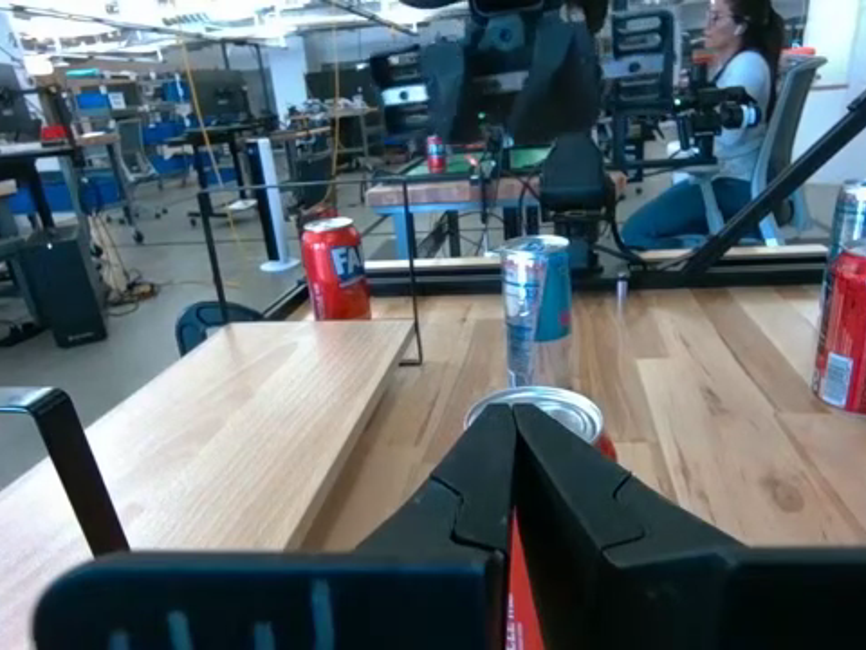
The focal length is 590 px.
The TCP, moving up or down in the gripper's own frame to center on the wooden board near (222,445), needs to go 143 mm down.
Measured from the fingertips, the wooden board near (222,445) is 318 mm away.
